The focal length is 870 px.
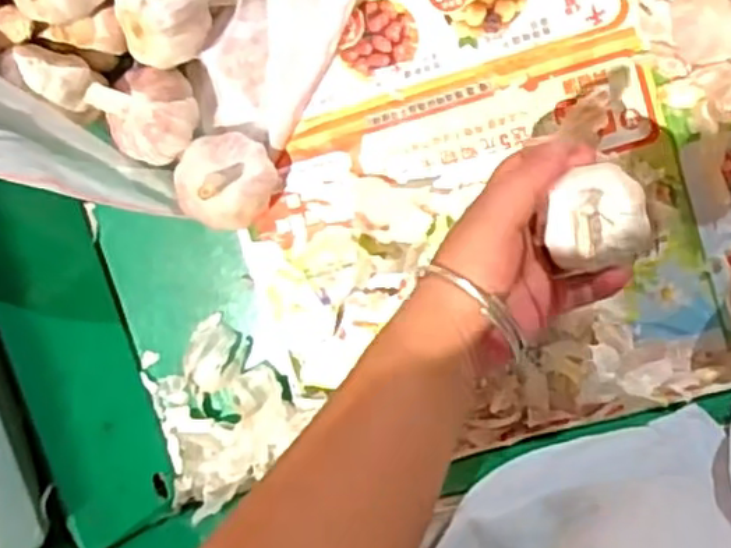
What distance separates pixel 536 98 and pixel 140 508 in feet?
1.136

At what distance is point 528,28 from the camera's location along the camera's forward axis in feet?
1.580

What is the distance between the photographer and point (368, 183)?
0.507 meters

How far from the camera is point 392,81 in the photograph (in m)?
0.500

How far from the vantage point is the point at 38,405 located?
0.530m

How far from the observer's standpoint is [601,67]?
1.562 feet

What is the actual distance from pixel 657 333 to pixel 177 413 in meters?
0.299

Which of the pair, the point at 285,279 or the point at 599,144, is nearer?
the point at 599,144

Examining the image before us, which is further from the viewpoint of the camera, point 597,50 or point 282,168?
point 282,168

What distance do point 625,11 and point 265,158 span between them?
0.220 m

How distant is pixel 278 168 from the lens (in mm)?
523

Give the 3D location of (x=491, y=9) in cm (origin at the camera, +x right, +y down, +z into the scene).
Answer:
(7.2, -15.1, 48.3)

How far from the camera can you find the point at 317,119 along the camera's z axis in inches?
20.28

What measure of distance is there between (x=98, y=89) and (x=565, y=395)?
1.035 feet

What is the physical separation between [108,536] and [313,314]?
0.180m

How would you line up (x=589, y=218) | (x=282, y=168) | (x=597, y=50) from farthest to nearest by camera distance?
(x=282, y=168) → (x=597, y=50) → (x=589, y=218)

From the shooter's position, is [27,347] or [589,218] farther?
[27,347]

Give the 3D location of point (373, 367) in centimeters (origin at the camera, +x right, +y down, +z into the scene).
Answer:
(0.4, 4.0, 37.6)

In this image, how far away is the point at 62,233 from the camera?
0.535m

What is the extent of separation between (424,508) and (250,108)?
26.1 cm

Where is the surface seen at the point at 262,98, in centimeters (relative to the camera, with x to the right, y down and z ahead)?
(-6.0, -10.3, 50.9)

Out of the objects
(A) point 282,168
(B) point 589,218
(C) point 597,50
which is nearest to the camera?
(B) point 589,218

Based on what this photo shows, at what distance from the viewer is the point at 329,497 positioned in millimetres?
346
